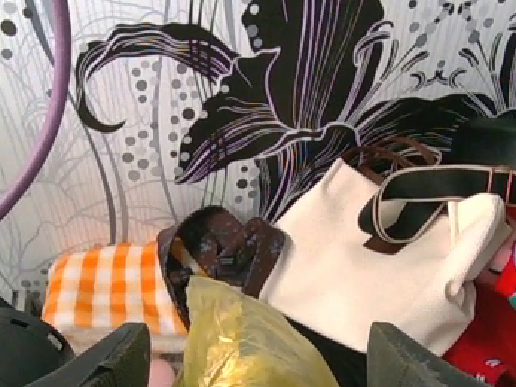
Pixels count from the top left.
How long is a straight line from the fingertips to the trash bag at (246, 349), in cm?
2.4cm
